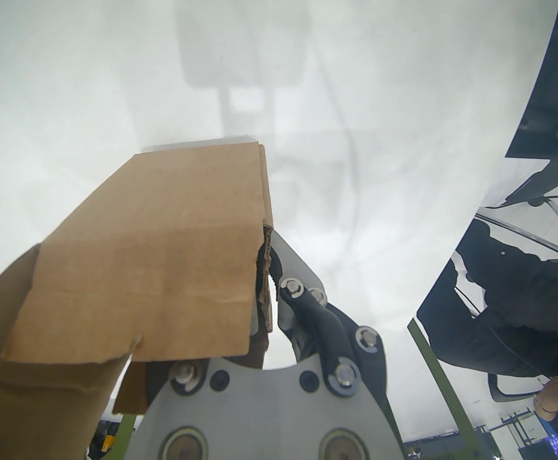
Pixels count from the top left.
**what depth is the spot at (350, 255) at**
~20.0 cm.

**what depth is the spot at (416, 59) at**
~11.3 cm.

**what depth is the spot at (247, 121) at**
~12.7 cm.

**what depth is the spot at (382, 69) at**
~11.6 cm.

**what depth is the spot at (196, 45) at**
~10.4 cm.

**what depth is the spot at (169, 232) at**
~6.2 cm.

